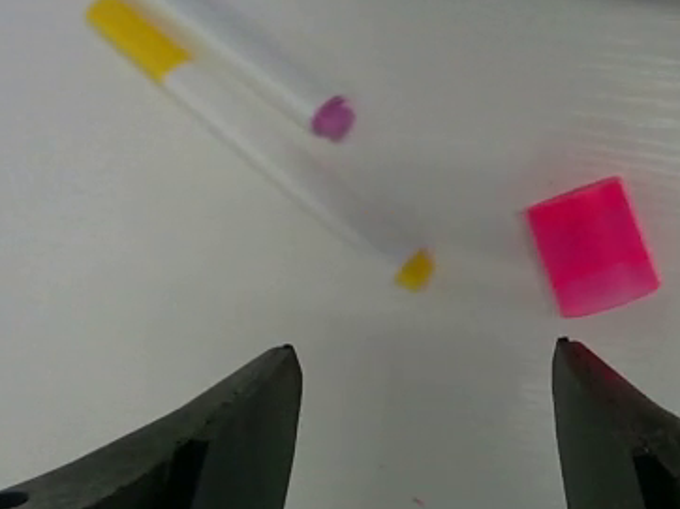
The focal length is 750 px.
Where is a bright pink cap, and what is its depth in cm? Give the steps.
Position in the image: (587, 235)
Edges: (571, 193), (613, 307)
Size in pixels = √((613 − 571)² + (307 − 193)²) = 121 px
Physical size ≈ 3.2 cm
Depth = focal length × physical size ÷ size in pixels = 750 × 3.2 ÷ 121 = 19.8 cm
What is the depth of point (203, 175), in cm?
22.5
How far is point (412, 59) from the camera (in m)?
0.202
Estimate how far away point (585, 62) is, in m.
0.193
